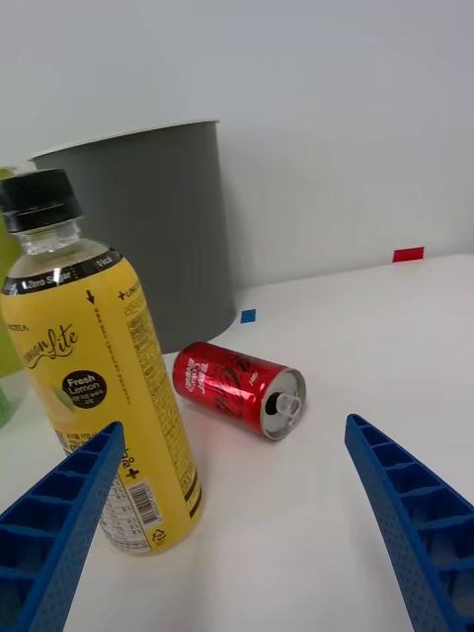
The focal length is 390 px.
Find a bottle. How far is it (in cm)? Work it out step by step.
Pixel: (84, 330)
Opposite edges: (34, 385), (154, 335)
Apparent size = sqrt((154 - 34)**2 + (385 - 335)**2) = 130 px
Actual size ~ 5.8 cm
Depth = focal length * actual size / apparent size = 390 * 5.8 / 130 = 17.4 cm
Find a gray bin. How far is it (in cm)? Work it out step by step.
Pixel: (165, 202)
Opposite edges: (123, 135), (162, 349)
Apparent size = sqrt((162 - 123)**2 + (349 - 135)**2) = 218 px
Actual size ~ 22.3 cm
Depth = focal length * actual size / apparent size = 390 * 22.3 / 218 = 39.9 cm
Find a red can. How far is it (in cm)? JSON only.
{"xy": [271, 400], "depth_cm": 27.4}
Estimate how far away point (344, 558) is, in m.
0.198
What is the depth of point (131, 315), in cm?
17.5
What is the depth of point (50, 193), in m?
0.152
